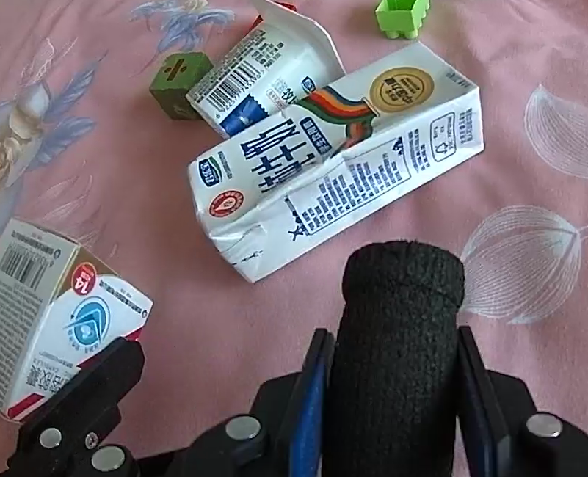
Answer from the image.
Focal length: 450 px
Q1. I'm wondering how far the tipped yogurt cup @ (264, 77) is from the crushed white milk carton @ (338, 165).
A1. 6.1 cm.

Q2. Let me know whether the light green toy brick @ (405, 9) is farther from the camera than 10 cm.
A2. Yes.

Q3. Depth-wise, which is further back, the tipped yogurt cup @ (264, 77) or the black foam roll @ (393, 414)?
A3. The tipped yogurt cup.

Q4. Tell me if the crushed white milk carton @ (338, 165) is nearer to the camera than 10 cm.
A4. No.

Q5. Estimate how far from the lens pixel (462, 184) is.
A5. 18.0 cm.

Q6. Of pixel (582, 305) and pixel (181, 89), which has the smaller depth?
A6. Pixel (582, 305).

Q7. Estimate how far from the lens pixel (75, 51) is.
A7. 37.0 cm.

